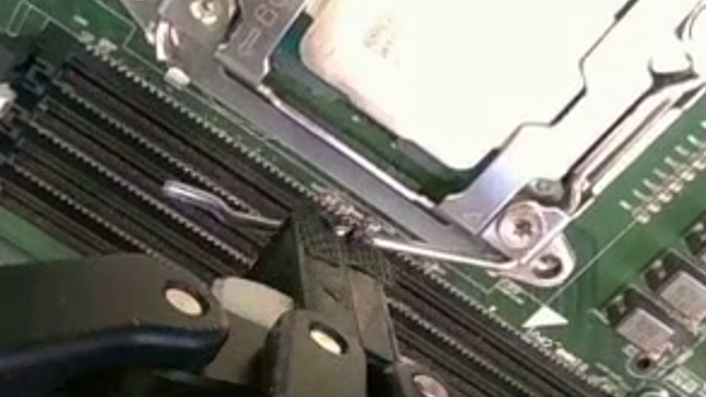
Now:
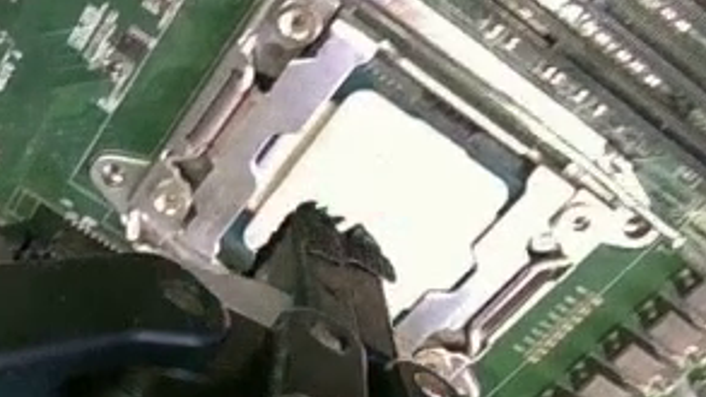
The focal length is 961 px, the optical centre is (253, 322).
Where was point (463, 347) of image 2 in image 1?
[561, 201]
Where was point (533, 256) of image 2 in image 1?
[655, 78]
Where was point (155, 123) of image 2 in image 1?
out of view
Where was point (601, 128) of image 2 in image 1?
out of view
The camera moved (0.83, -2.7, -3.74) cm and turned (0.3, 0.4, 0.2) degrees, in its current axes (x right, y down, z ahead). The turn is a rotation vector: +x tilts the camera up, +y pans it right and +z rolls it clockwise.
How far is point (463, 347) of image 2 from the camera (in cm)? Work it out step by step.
In image 1: (561, 201)
Lens distortion: small
Without the rotation = (561, 201) rotated by (-0.3, -0.4, -0.2) degrees = (553, 205)
Shift in y = 205 - 347 = -142 px
Pixels from centre = 205 - 322 = -117 px
Depth = (focal length * move down - pixels from centre * move ahead) / shift = (961 * (-2.7) - (-117) * (-3.74)) / (-142) = (-2594.7 - 437.58) / (-142) = -3032.28 / (-142) = 21.4 cm
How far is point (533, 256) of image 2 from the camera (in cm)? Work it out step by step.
In image 1: (655, 78)
Lens distortion: small
Without the rotation = (655, 78) rotated by (-0.3, -0.4, -0.2) degrees = (646, 83)
Shift in y = 83 - 256 = -173 px
Pixels from centre = 83 - 322 = -239 px
Depth = (focal length * move down - pixels from centre * move ahead) / shift = (961 * (-2.7) - (-239) * (-3.74)) / (-173) = (-2594.7 - 893.86) / (-173) = -3488.56 / (-173) = 20.2 cm
